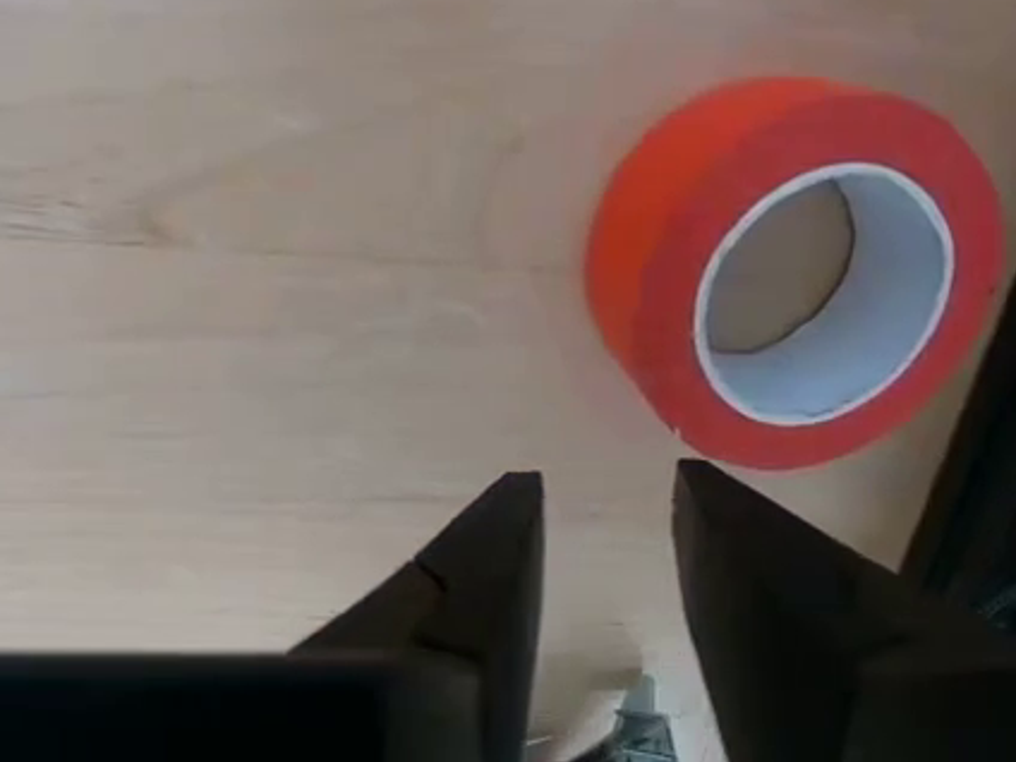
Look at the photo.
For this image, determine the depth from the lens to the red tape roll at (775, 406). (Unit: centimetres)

13.9 cm.

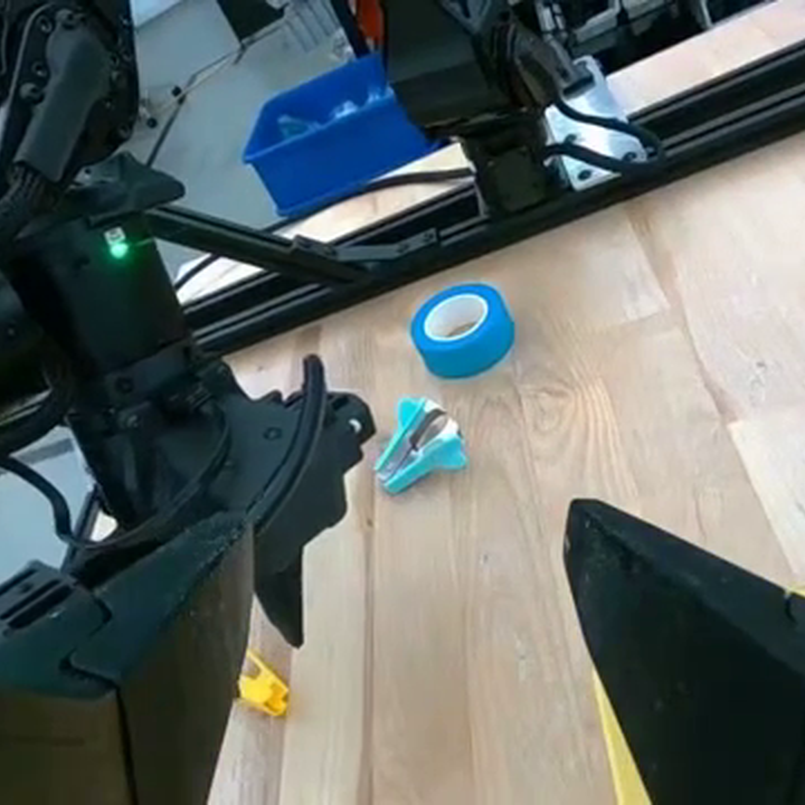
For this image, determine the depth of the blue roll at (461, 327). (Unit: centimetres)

46.3 cm.

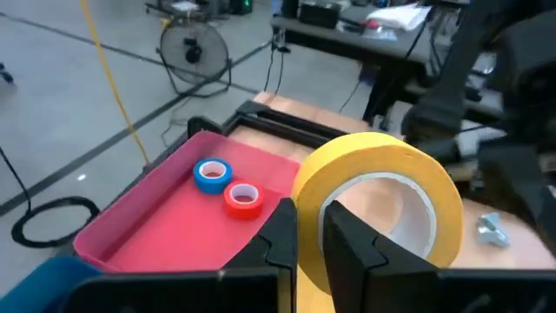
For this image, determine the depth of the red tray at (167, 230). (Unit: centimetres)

38.8 cm.

